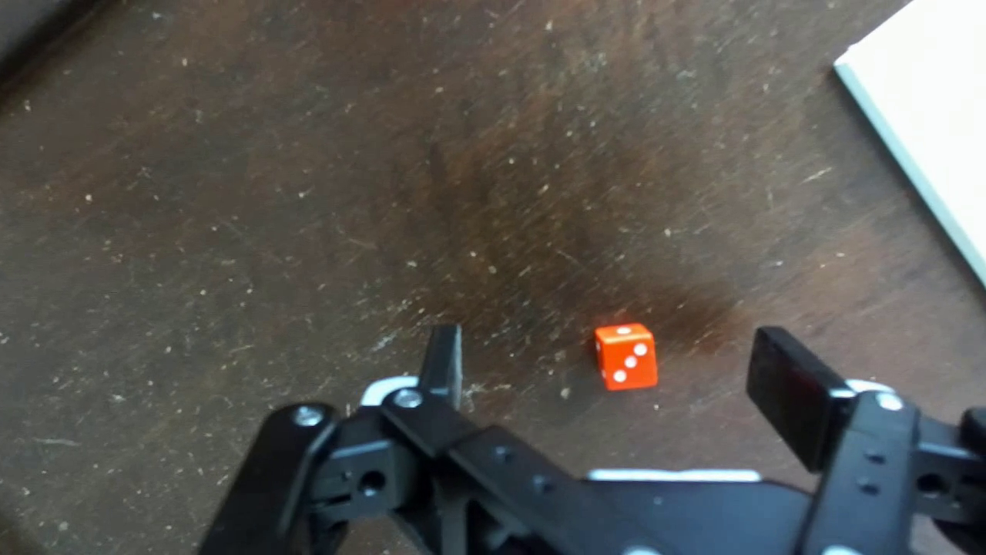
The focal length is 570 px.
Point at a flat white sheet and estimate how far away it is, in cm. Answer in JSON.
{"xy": [925, 124], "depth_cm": 16.7}
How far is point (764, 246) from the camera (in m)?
0.175
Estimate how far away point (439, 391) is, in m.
0.124
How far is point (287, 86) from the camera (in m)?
0.169
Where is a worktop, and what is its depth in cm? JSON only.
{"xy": [248, 186], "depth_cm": 17.3}
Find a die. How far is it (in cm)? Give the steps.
Position in the image: (624, 358)
Opposite edges: (622, 324), (630, 389)
Span in pixels = sqrt((630 - 622)**2 + (389 - 324)**2) = 65 px
Real span ~ 1.9 cm
Distance from the camera = focal length * real span / span in pixels = 570 * 1.9 / 65 = 16.7 cm
